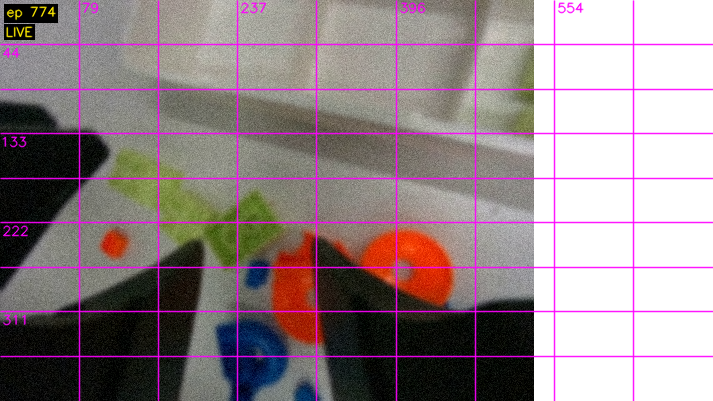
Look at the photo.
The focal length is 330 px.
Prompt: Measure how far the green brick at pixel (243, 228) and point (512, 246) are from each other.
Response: 0.150m.

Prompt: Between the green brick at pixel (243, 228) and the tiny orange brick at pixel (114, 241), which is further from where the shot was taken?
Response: The tiny orange brick.

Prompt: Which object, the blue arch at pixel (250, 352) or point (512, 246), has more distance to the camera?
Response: The blue arch at pixel (250, 352).

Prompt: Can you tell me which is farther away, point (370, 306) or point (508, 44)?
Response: Point (508, 44).

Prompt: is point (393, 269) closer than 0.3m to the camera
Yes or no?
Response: Yes.

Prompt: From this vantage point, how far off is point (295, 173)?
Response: 0.216m.

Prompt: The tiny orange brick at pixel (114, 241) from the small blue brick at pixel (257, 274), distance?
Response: 0.122m.

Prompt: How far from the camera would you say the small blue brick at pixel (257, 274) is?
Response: 0.207m.

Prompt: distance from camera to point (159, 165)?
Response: 0.232m.

